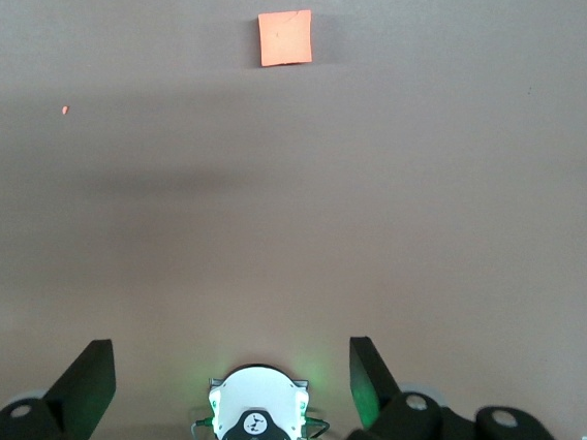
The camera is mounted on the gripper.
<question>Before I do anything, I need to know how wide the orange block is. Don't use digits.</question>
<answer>six centimetres</answer>
